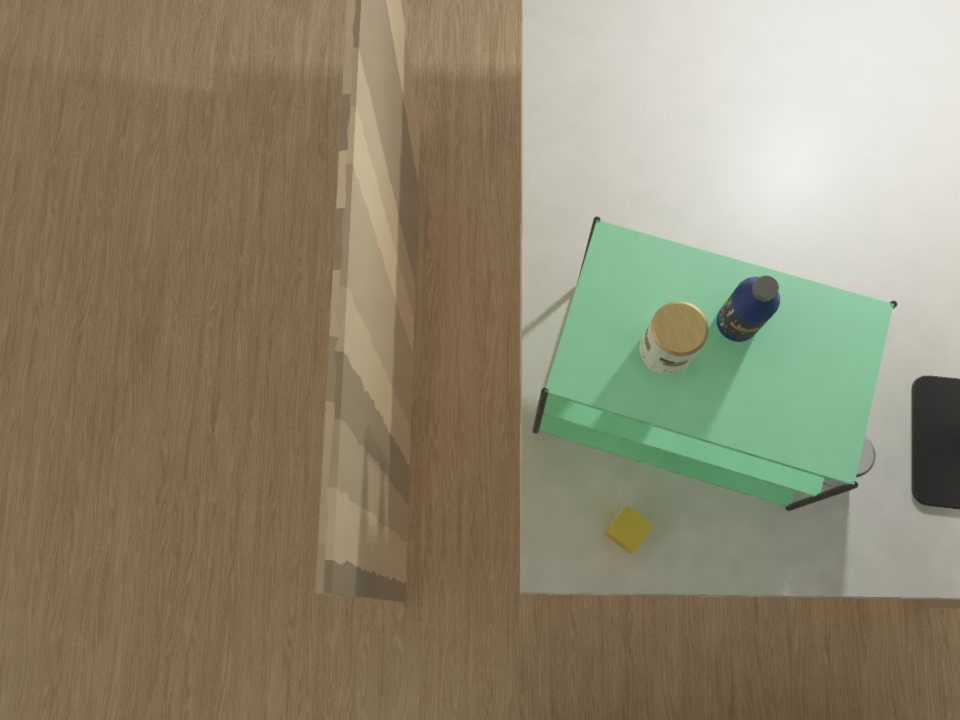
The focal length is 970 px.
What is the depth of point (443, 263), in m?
2.39
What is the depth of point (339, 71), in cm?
252.3
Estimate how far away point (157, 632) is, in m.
2.17
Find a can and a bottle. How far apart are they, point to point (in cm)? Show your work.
Can: at (673, 337), depth ≈ 124.5 cm
Bottle: at (748, 308), depth ≈ 124.7 cm
Offset across the image ≈ 10.4 cm
Depth offset = 124.7 - 124.5 = 0.2 cm
Straight-line distance = √(offset across the image² + depth offset²) = √(10.4² + 0.2²) = 10.4 cm
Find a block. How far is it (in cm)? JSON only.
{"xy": [628, 529], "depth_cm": 153.7}
